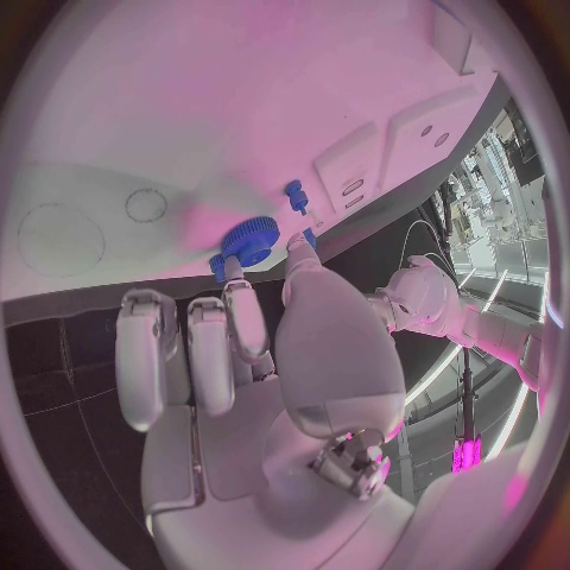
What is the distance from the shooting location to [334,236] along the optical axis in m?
0.329

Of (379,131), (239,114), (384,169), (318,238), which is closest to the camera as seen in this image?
(239,114)

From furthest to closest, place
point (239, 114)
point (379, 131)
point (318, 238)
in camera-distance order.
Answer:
point (318, 238)
point (379, 131)
point (239, 114)

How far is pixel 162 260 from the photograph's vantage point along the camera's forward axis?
11.9cm

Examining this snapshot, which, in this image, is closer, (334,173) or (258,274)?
(334,173)

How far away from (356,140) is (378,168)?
0.066 meters

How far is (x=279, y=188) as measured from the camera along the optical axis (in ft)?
0.370

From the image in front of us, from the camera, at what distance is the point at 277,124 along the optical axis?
63mm

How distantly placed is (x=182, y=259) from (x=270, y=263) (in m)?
0.174

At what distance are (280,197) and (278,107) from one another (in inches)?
2.79

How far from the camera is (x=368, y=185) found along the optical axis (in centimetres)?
14.8

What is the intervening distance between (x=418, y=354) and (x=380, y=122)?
4.656 feet

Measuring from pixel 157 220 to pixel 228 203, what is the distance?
0.158 ft

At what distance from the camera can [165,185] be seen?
0.063 meters

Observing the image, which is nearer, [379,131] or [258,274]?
[379,131]

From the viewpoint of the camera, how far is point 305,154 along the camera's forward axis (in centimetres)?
9.1

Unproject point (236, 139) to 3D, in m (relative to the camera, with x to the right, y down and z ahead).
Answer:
(-0.020, -0.054, 0.061)

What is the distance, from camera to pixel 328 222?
0.228 m

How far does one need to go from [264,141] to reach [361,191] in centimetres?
13.1

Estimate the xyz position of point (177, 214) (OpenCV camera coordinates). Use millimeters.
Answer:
(-64, -35, 85)

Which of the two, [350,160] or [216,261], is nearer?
[350,160]

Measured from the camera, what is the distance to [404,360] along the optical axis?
3.116ft

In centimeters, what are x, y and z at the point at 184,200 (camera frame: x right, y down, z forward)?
(-5.5, -3.9, 7.9)
